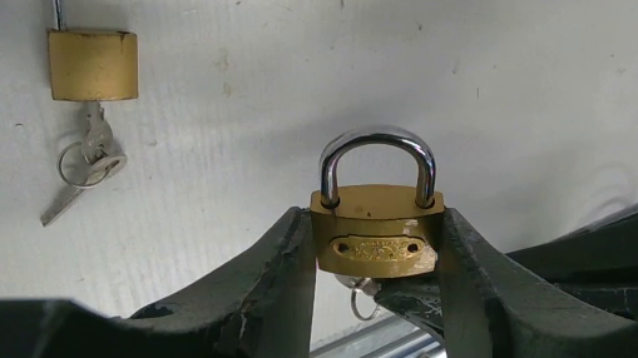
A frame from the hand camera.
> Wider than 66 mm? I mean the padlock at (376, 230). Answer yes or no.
no
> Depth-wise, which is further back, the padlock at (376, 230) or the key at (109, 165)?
the key
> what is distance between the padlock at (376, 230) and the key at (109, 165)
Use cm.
approximately 13.6 cm
